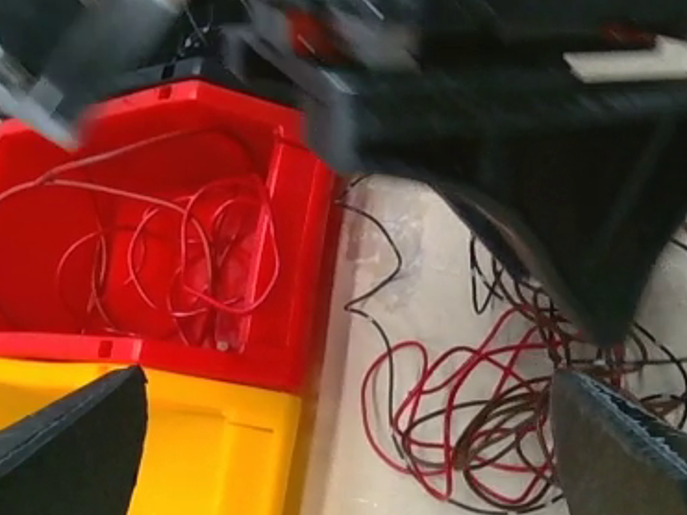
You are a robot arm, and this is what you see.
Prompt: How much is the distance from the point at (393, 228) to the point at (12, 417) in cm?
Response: 21.5 cm

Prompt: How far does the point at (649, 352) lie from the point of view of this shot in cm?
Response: 25.4 cm

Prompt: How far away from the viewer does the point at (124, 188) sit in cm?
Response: 39.4 cm

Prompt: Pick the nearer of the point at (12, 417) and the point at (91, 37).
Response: the point at (91, 37)

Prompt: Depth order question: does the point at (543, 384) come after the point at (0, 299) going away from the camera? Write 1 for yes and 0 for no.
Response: 0

